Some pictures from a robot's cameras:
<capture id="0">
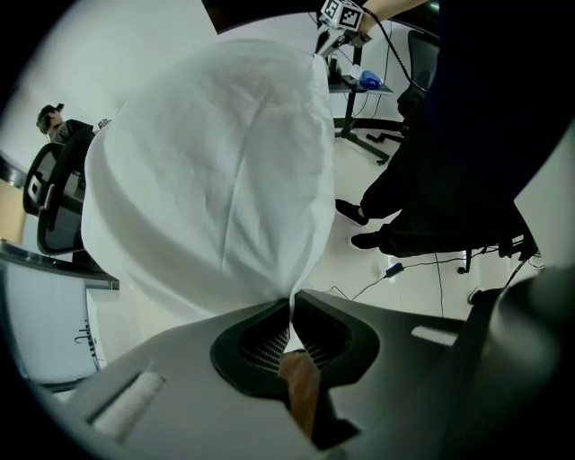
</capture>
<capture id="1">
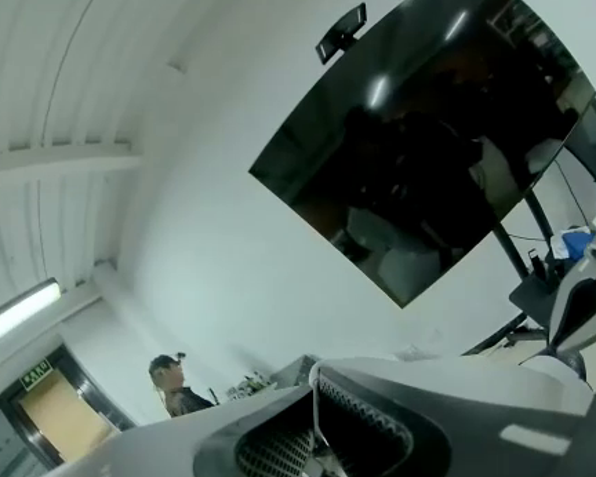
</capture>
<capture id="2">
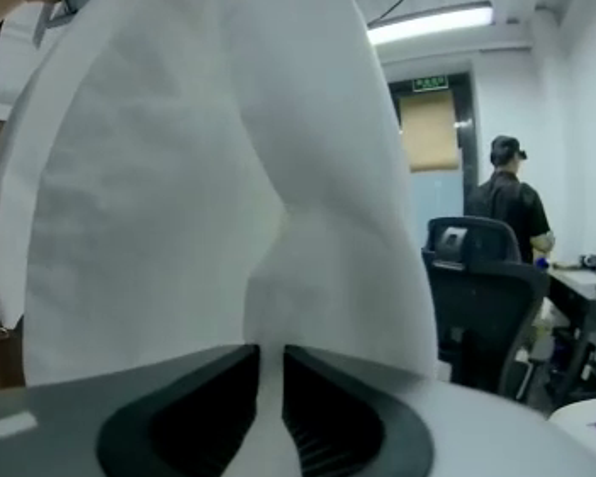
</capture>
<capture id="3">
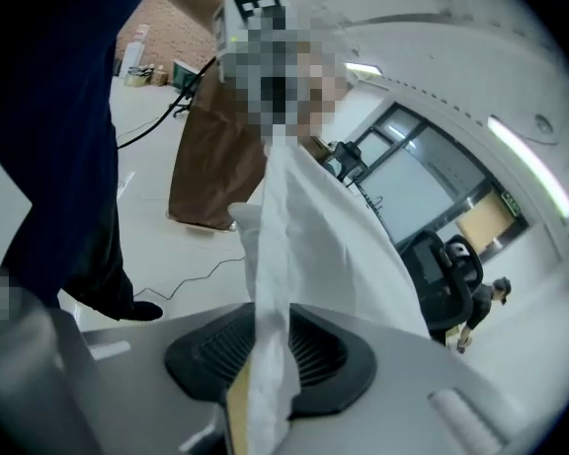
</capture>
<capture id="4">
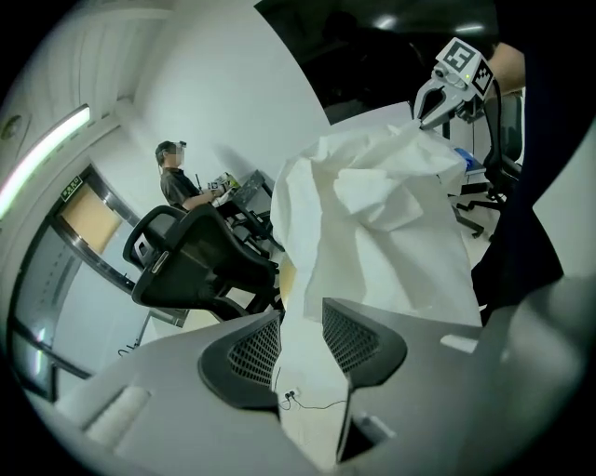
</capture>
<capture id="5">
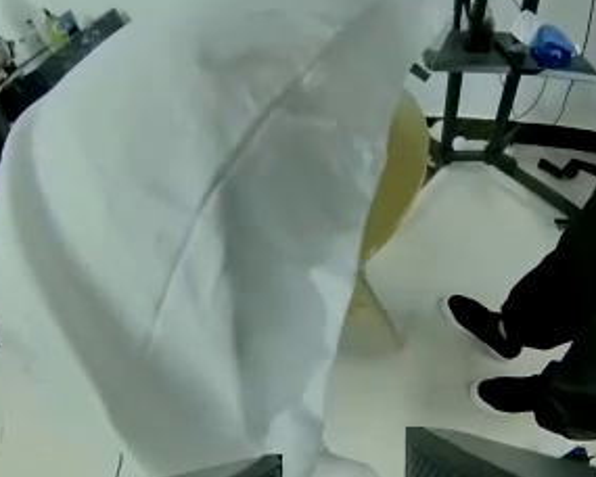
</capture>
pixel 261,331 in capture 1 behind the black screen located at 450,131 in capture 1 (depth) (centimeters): 93.1
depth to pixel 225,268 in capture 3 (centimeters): 94.4
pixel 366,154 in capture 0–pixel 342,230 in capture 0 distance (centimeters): 72.8
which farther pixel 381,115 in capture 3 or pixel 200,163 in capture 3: pixel 381,115 in capture 3
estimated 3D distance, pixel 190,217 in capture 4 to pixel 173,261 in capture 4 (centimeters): 18.5
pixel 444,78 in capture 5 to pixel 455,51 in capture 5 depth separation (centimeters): 46.9
